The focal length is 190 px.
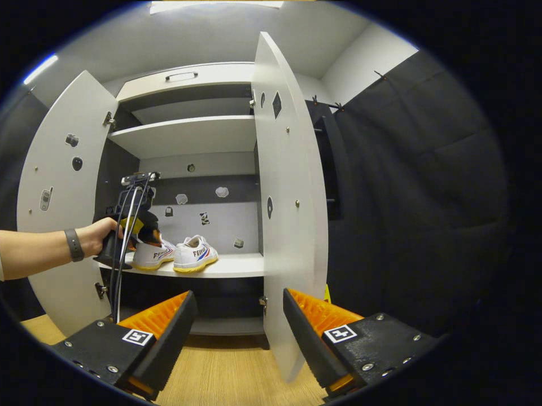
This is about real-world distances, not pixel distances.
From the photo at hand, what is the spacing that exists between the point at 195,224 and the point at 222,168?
0.268 metres

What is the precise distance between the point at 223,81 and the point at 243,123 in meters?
0.189

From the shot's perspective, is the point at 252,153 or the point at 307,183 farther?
the point at 252,153

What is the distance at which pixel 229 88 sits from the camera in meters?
0.473

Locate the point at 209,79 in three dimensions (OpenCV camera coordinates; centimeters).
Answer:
(-17.1, -45.7, 42.7)

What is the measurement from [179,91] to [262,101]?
1.110ft

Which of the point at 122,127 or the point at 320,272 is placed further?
the point at 122,127

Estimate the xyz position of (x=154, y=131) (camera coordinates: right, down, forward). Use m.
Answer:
(-0.339, -0.253, 0.422)

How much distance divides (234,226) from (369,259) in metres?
0.767

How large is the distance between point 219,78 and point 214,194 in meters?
0.485

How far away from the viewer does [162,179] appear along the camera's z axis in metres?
0.624

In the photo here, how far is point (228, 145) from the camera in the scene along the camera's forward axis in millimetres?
613

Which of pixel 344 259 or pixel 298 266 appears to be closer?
pixel 298 266

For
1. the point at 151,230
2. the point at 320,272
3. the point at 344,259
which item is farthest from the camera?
the point at 344,259

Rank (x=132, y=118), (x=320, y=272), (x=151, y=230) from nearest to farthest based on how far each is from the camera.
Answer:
(x=320, y=272)
(x=151, y=230)
(x=132, y=118)

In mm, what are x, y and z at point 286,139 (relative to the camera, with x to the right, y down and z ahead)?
(22, -88, 211)

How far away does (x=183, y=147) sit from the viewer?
1.889ft

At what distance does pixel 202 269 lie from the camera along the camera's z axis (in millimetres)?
402

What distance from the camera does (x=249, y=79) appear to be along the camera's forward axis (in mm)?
453

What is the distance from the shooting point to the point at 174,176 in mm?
635

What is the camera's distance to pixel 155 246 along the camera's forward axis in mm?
365

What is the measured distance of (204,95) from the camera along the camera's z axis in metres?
0.486

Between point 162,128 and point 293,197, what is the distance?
1.530 feet
